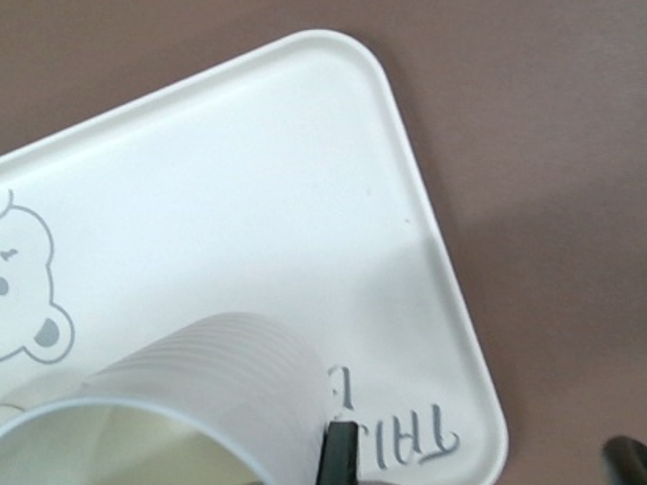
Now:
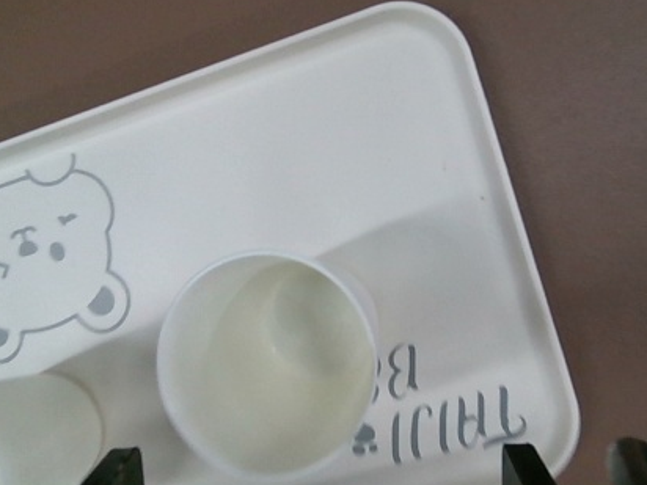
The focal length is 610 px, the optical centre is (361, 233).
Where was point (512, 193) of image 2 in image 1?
[434, 216]
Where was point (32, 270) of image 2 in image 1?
out of view
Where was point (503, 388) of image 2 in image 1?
[435, 406]
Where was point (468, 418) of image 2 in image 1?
[403, 436]
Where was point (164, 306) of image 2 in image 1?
[106, 336]
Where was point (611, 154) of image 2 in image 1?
[532, 172]
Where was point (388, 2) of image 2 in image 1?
[303, 31]
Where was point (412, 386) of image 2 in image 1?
[347, 407]
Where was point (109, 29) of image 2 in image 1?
[37, 65]
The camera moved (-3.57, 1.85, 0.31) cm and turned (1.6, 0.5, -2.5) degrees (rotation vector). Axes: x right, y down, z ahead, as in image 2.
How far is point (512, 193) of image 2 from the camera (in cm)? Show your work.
In image 1: (434, 216)
Lens distortion: small
With the camera's turn undone = (434, 216) rotated by (-1.6, -0.5, 2.5) degrees = (429, 236)
Disparity in x = 429 - 512 = -83 px
Pixels from centre = 429 - 361 = 68 px
Depth = (focal length * move right - pixels from centre * move ahead) / disparity = (610 * (-3.57) - 68 * 0.31) / (-83) = (-2177.7 - 21.08) / (-83) = -2198.78 / (-83) = 26.5 cm
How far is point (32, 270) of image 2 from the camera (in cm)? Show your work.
In image 1: out of view, so can't triangulate
Depth ≈ 30.6 cm
